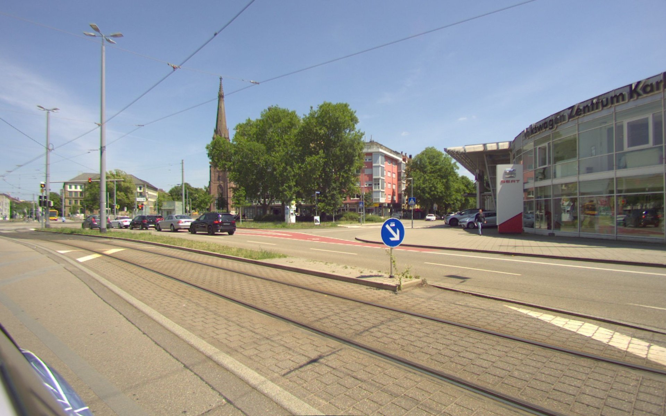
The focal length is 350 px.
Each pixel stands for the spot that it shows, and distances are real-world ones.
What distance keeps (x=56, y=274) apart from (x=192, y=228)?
1848 cm

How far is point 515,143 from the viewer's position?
90.6 ft

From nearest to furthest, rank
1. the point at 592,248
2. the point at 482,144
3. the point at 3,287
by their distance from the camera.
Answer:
the point at 3,287 → the point at 592,248 → the point at 482,144

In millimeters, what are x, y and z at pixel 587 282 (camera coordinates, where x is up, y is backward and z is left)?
(-1518, -7138, -5364)

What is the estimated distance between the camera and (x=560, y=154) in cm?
2412

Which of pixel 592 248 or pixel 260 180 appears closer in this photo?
pixel 592 248

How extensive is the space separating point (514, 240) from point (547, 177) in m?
7.54

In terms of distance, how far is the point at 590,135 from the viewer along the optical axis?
18855mm

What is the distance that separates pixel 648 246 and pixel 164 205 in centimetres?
7683

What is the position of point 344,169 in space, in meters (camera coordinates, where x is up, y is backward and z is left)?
(6.34, -60.62, -2.92)

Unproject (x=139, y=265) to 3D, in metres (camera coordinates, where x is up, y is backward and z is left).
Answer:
(-1.67, -10.11, 5.50)

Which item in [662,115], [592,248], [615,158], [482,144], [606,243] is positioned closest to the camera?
[592,248]

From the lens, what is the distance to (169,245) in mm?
15792

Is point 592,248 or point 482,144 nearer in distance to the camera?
point 592,248

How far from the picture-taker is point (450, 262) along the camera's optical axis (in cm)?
1096

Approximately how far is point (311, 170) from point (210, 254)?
38.0 m

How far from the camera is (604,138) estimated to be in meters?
18.5

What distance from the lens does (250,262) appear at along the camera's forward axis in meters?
10.1

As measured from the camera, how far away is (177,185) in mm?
57132

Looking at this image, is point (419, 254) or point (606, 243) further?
point (606, 243)

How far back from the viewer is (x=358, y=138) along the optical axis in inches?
2118

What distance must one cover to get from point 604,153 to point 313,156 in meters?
35.5

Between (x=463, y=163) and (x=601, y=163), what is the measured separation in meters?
22.0
